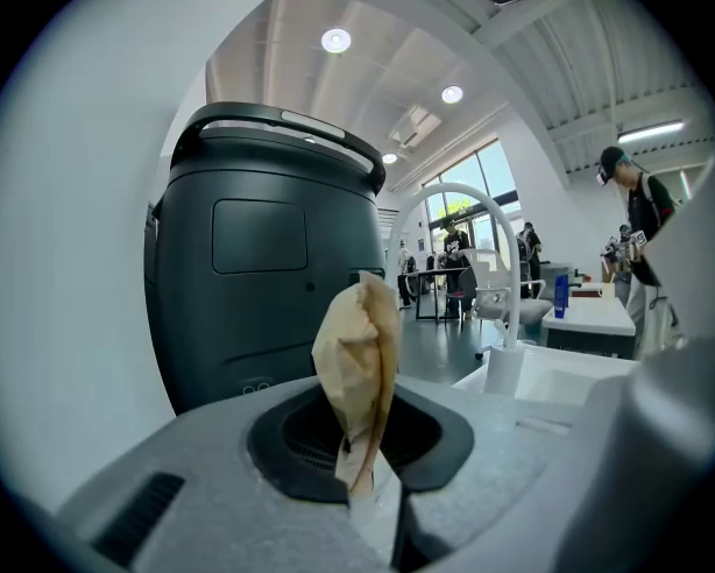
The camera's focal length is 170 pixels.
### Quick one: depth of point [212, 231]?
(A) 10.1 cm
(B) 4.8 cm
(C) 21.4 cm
C

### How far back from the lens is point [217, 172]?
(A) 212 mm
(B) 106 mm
A

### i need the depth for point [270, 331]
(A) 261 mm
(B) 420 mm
A

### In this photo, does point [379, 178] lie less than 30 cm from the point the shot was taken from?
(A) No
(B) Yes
A

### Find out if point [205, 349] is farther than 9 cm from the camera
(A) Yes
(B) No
A

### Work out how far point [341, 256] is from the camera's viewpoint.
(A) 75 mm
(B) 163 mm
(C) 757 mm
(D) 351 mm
D

